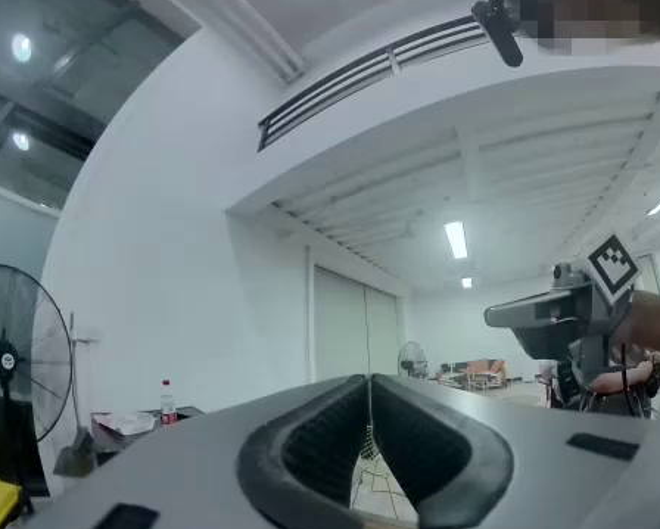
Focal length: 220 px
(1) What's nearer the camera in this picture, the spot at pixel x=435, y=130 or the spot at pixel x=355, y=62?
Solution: spot at pixel x=435, y=130
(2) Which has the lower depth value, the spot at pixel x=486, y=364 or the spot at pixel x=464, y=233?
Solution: spot at pixel x=464, y=233
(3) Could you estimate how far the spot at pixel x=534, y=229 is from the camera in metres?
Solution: 2.39
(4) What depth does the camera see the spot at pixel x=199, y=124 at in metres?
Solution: 1.75
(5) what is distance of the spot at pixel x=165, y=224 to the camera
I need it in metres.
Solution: 1.47
